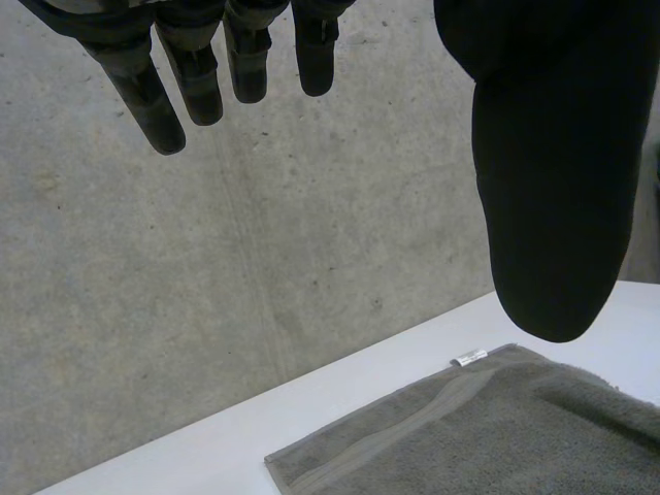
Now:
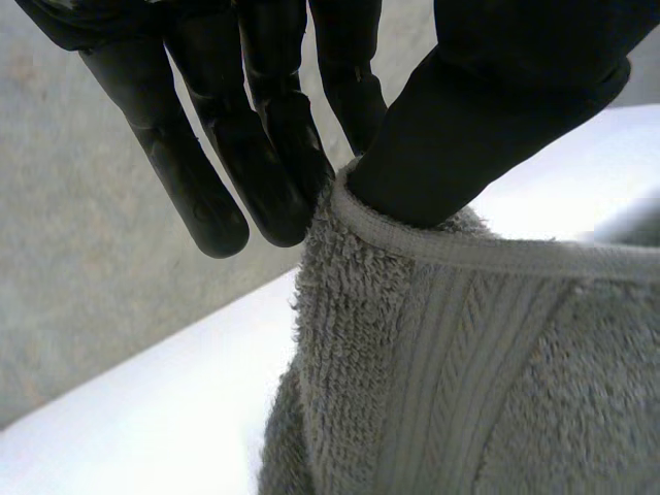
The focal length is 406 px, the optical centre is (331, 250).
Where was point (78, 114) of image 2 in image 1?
[85, 225]
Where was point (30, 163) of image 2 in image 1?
[25, 264]
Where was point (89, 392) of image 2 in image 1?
out of view
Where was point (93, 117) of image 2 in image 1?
[98, 229]
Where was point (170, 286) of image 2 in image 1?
[133, 399]
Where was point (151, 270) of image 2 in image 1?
[116, 381]
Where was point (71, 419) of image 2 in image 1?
out of view
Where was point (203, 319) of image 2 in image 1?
[159, 438]
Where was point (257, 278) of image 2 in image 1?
[222, 399]
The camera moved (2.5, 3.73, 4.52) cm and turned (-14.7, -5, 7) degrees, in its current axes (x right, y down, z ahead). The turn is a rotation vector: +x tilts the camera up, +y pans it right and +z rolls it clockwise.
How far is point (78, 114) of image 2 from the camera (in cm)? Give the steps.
Match in image 1: (85, 225)
Lens distortion: small
With the camera's turn undone = (85, 225) rotated by (14.7, 5, -7) degrees = (115, 149)
Parallax in x = 115 - 78 = 37 px
Pixels from centre = 115 - 331 = -216 px
Depth = (focal length * move right - pixels from centre * move ahead) / parallax = (406 * 2.5 - (-216) * 4.52) / 37 = (1015 - (-976.32)) / 37 = 1991.32 / 37 = 53.8 cm
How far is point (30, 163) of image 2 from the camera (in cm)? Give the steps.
Match in image 1: (25, 264)
Lens distortion: small
With the camera's turn undone = (25, 264) rotated by (14.7, 5, -7) degrees = (71, 195)
Parallax in x = 71 - 30 = 41 px
Pixels from centre = 71 - 331 = -260 px
Depth = (focal length * move right - pixels from centre * move ahead) / parallax = (406 * 2.5 - (-260) * 4.52) / 41 = (1015 - (-1175.2)) / 41 = 2190.2 / 41 = 53.4 cm
